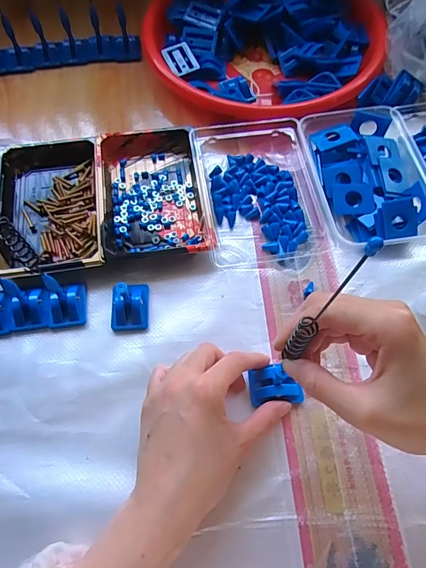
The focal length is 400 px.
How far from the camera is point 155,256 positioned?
1.329 ft

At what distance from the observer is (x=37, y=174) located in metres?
0.455

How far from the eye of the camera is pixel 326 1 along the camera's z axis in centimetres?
52.4

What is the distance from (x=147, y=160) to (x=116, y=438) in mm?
297

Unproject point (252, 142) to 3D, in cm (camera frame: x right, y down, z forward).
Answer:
(4.6, -16.5, 47.0)

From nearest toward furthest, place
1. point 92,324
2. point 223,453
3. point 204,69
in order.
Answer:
1. point 223,453
2. point 92,324
3. point 204,69

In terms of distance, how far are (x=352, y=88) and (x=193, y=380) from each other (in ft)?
1.243

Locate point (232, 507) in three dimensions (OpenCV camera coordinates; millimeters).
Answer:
(15, 170, 307)

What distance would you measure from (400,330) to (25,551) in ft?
1.001

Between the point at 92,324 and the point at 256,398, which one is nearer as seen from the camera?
the point at 256,398

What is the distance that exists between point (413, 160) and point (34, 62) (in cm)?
49.0

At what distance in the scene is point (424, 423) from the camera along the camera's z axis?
230 mm

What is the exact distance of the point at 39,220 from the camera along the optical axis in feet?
1.385

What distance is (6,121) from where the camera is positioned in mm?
498

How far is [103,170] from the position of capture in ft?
1.412

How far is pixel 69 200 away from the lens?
0.434 meters

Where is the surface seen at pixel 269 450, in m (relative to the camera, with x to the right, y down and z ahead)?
(0.046, 0.135, 0.327)

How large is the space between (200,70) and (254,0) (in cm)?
12.2

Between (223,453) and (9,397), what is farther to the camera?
(9,397)

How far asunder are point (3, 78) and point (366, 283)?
1.723ft

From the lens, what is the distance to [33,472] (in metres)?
0.317

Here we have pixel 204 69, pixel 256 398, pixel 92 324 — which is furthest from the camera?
pixel 204 69

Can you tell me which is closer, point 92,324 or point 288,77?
point 92,324
